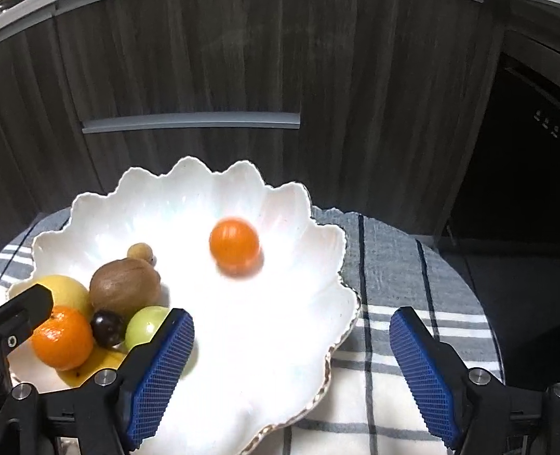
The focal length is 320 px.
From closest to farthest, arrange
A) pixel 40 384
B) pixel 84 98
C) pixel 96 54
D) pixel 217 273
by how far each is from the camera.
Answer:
pixel 40 384
pixel 217 273
pixel 96 54
pixel 84 98

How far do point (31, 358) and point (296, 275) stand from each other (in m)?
0.235

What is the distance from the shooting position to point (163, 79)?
0.632 meters

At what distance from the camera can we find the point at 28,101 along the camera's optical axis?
0.661 metres

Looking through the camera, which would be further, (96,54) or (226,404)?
(96,54)

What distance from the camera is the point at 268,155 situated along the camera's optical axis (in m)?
0.746

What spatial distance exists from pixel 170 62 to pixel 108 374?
27.18 inches

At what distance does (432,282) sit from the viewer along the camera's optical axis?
0.939 ft

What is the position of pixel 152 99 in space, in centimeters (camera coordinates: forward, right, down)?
(67.1, -30.1, -30.0)

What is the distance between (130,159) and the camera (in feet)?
2.583

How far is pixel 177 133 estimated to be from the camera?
72.4 cm

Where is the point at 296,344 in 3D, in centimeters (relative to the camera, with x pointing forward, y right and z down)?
(22.5, 1.2, 8.6)

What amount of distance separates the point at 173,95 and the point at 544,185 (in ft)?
2.483

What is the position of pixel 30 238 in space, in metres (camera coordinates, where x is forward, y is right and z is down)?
(0.339, -0.341, 0.015)

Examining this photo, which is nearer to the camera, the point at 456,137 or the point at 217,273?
the point at 217,273

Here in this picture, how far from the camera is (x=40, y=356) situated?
0.159 metres

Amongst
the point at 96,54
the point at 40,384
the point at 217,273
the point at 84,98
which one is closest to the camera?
the point at 40,384

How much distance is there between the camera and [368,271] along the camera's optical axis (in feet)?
0.982

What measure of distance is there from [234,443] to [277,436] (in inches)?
2.09

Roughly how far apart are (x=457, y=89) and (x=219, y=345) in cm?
66.6

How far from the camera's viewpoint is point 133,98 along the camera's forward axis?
670mm

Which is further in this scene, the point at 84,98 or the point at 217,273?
the point at 84,98

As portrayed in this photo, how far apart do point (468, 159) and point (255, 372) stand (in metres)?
0.683
